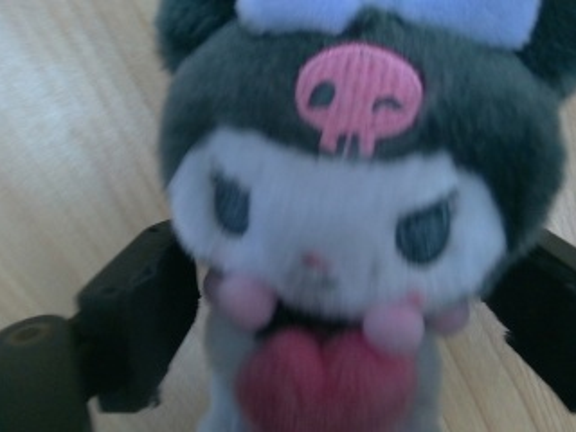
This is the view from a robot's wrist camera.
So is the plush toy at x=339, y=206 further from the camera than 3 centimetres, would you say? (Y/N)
Y

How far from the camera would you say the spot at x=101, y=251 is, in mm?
Maybe 114 millimetres.

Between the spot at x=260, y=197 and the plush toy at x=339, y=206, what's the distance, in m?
About 0.012 metres.

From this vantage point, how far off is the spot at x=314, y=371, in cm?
Estimated at 6.3 centimetres.

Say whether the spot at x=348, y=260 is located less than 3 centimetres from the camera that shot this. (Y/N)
N

